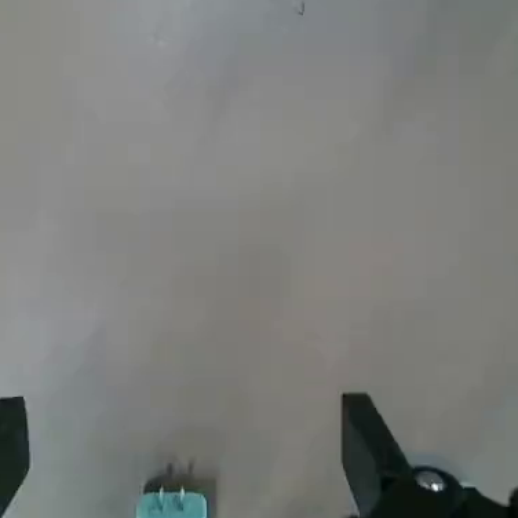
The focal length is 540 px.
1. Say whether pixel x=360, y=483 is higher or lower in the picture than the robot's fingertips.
Pixel x=360, y=483 is lower in the picture.
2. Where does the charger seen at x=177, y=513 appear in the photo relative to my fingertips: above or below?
In the photo, the charger seen at x=177, y=513 is below the fingertips.
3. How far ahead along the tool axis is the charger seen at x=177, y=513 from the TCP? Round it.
Estimated 15cm.
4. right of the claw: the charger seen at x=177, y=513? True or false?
false
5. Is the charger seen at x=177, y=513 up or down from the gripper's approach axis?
Shift down.
